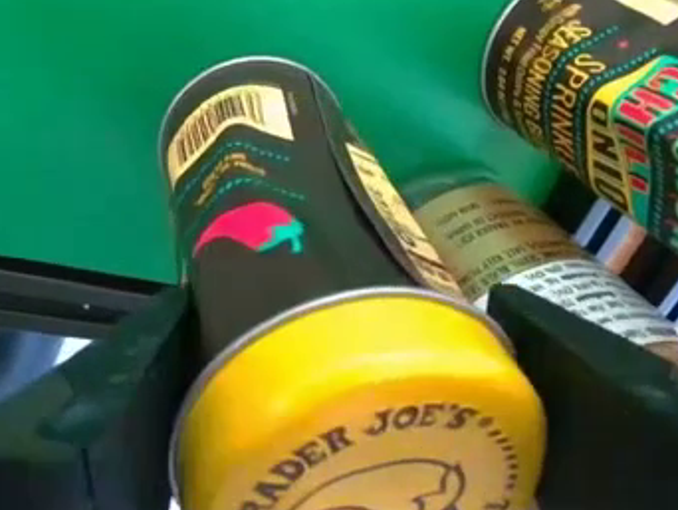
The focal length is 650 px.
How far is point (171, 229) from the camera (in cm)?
18.6
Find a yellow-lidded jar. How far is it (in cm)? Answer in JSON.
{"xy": [359, 441], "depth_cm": 7.5}
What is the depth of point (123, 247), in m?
0.18
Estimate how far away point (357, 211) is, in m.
0.10
